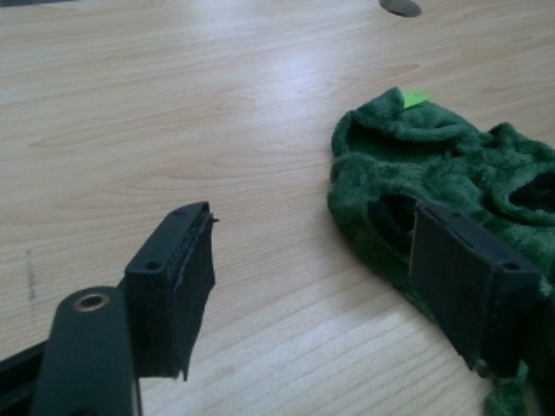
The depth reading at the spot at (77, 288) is 183 mm.
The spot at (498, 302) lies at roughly 70 mm from the camera.
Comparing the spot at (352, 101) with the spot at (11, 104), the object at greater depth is the spot at (352, 101).
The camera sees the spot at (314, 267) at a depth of 209 mm.
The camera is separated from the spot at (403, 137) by 257 mm.
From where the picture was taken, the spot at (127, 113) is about 261 mm away.
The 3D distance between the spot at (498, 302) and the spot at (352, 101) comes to 260 mm.
